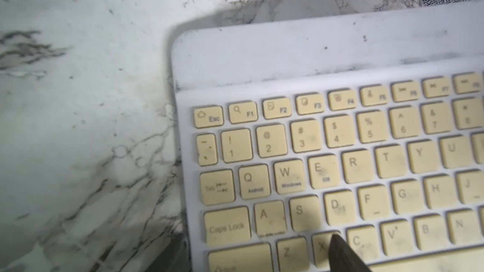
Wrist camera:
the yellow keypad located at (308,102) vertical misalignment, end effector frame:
5 cm up
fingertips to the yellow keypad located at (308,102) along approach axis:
3 cm
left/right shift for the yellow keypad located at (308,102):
3 cm right
